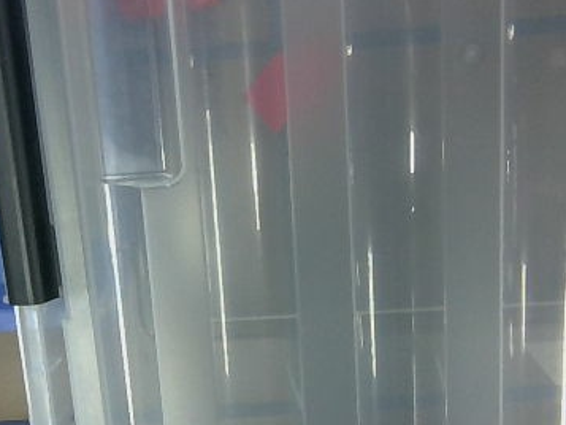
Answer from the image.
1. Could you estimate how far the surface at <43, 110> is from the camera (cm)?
It's roughly 28.8 cm from the lens.
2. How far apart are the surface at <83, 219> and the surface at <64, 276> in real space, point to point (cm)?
About 2.5 cm apart.
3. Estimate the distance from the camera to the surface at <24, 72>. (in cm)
It's roughly 28.3 cm from the lens.
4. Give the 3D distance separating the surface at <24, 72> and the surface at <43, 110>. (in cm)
roughly 1.6 cm
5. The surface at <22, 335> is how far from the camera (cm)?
I'd say 30.3 cm.
